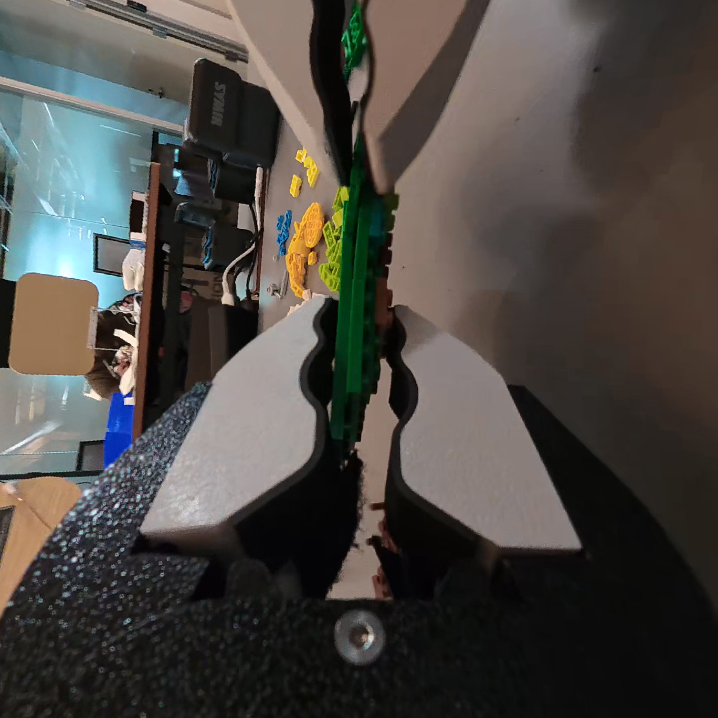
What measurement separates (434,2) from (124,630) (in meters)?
0.120

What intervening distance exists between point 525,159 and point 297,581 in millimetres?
180

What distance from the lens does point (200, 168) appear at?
15.227 ft

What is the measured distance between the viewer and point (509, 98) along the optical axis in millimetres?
144

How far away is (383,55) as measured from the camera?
0.303 feet

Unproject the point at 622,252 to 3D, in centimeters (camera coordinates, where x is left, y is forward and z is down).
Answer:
(-6.7, 10.7, -2.8)

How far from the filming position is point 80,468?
2.251 metres

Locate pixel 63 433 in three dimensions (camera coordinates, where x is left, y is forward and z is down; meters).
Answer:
(2.314, 3.305, 0.566)

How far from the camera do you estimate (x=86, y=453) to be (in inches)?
90.45

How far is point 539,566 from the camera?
6.2 centimetres

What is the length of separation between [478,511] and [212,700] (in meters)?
0.043

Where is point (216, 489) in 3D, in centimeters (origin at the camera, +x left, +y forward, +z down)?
(2.4, 7.1, 2.1)

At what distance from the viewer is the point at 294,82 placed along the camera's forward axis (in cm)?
10.2

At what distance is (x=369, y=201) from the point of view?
121mm

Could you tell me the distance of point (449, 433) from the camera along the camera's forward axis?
0.271 ft

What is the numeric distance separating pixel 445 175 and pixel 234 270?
38.3 cm
